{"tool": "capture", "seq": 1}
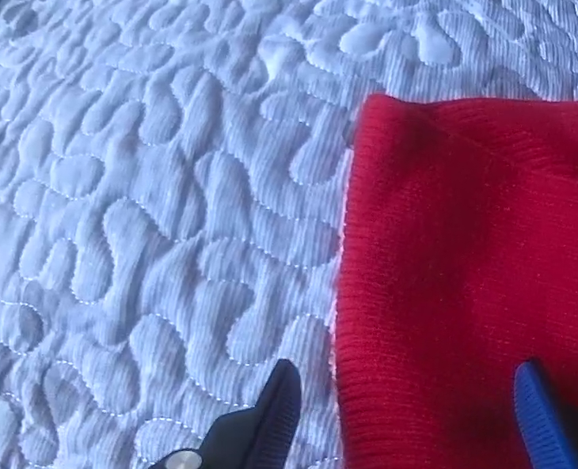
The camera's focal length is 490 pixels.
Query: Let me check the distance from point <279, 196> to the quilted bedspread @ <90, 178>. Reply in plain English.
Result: In the real scene, point <279, 196> and the quilted bedspread @ <90, 178> are separated by 82 mm, point to point.
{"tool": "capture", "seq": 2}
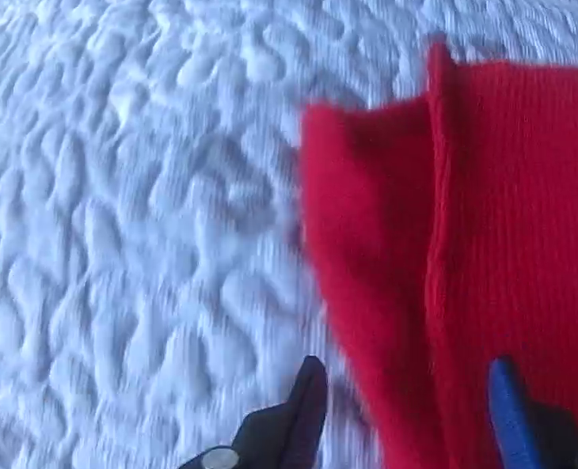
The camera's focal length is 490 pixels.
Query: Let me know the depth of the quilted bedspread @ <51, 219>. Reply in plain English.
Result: The range from the camera to the quilted bedspread @ <51, 219> is 199 mm.
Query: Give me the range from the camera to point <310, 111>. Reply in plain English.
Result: From the viewpoint of this photo, point <310, 111> is 202 mm away.
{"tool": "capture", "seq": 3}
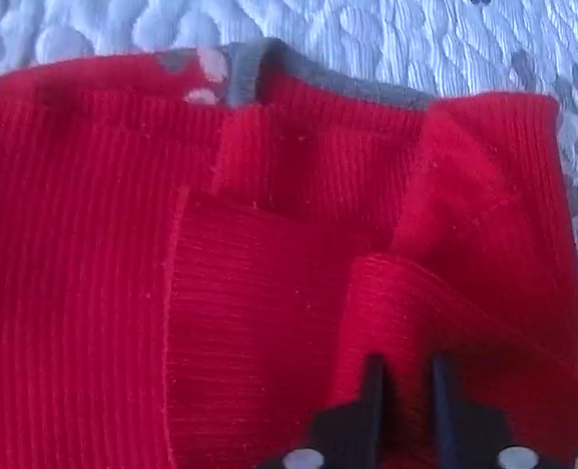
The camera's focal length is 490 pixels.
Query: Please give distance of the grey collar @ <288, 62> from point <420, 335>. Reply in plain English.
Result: The grey collar @ <288, 62> and point <420, 335> are 112 mm apart.
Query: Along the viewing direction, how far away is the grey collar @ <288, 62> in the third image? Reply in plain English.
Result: The grey collar @ <288, 62> in the third image lies at roughly 176 mm from the camera.
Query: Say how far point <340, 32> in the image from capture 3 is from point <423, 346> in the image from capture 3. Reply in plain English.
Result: The straight-line distance between point <340, 32> in the image from capture 3 and point <423, 346> in the image from capture 3 is 137 mm.
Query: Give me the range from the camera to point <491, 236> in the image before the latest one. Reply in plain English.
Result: In camera coordinates, point <491, 236> in the image before the latest one has a depth of 171 mm.
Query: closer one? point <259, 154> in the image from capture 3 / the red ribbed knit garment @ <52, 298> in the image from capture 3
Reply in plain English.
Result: When point <259, 154> in the image from capture 3 and the red ribbed knit garment @ <52, 298> in the image from capture 3 are compared by distance to the camera, the closer is the red ribbed knit garment @ <52, 298> in the image from capture 3.
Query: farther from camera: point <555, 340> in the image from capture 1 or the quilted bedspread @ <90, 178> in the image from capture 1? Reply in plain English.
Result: Of point <555, 340> in the image from capture 1 and the quilted bedspread @ <90, 178> in the image from capture 1, the more remote from the camera is the quilted bedspread @ <90, 178> in the image from capture 1.
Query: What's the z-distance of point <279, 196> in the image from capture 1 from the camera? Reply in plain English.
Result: The camera's distance to point <279, 196> in the image from capture 1 comes out to 171 mm.
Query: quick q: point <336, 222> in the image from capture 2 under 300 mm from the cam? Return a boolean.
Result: True
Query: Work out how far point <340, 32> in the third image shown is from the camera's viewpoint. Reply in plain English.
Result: Relative to the camera, point <340, 32> in the third image shown sits at a depth of 193 mm.
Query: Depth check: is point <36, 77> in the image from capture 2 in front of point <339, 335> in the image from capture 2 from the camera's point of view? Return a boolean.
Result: False
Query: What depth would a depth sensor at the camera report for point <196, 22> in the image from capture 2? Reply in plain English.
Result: Point <196, 22> in the image from capture 2 appears at a camera distance of 239 mm.
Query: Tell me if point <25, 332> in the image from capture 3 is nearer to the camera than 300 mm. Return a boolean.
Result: True
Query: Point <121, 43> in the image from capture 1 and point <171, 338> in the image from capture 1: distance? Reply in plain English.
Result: As the crow flies, point <121, 43> in the image from capture 1 to point <171, 338> in the image from capture 1 is 152 mm.
